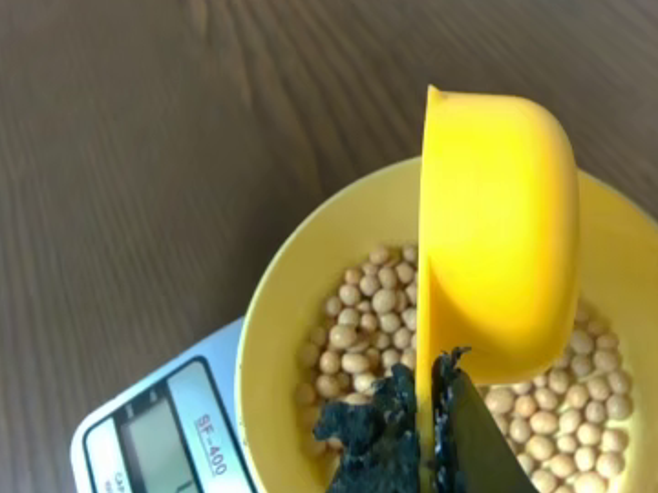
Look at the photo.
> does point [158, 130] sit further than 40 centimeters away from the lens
No
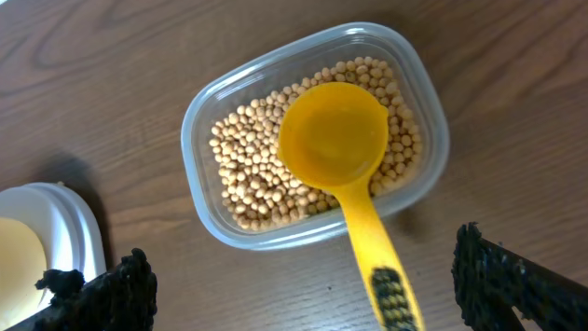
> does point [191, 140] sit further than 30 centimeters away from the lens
No
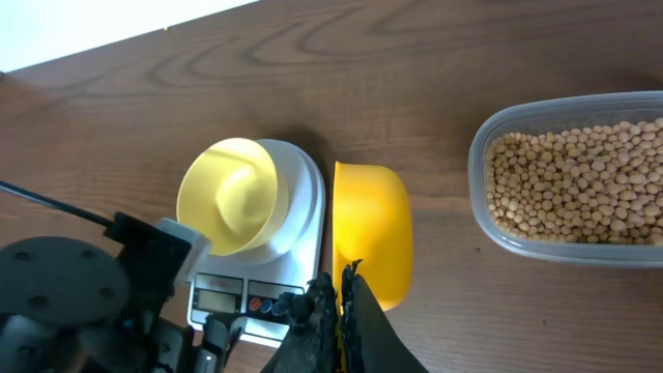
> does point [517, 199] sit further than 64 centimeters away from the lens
No
